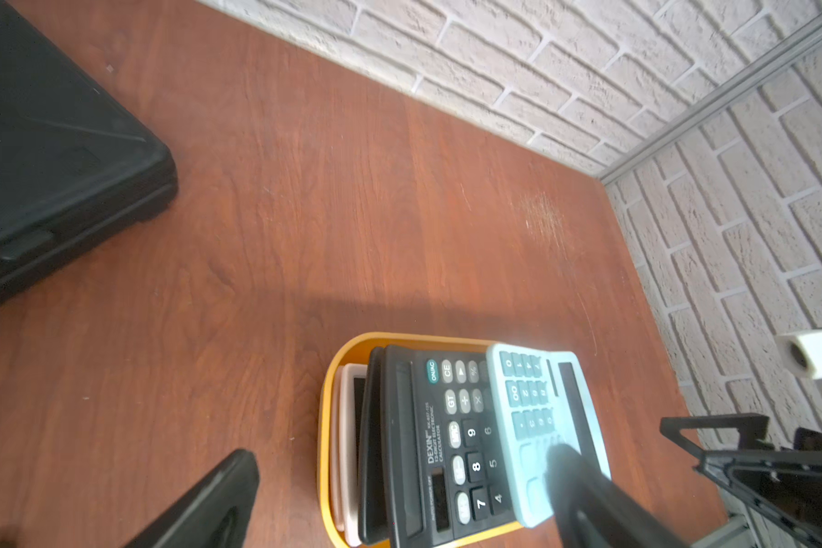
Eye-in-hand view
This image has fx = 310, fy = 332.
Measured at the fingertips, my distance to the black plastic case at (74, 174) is 30.0 centimetres.
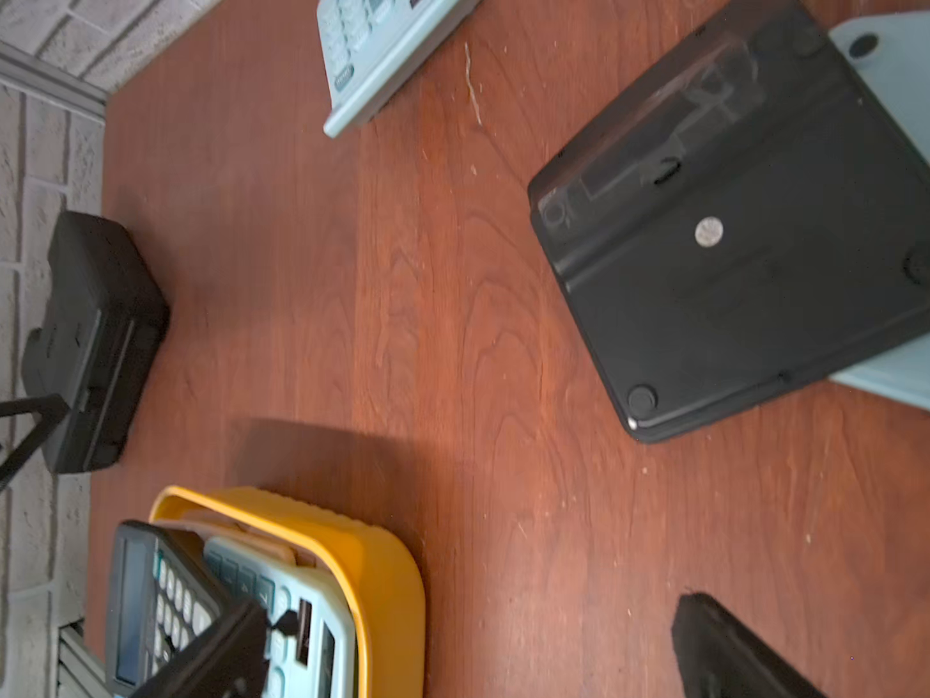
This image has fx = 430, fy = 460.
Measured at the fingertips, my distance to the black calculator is 26.9 centimetres.
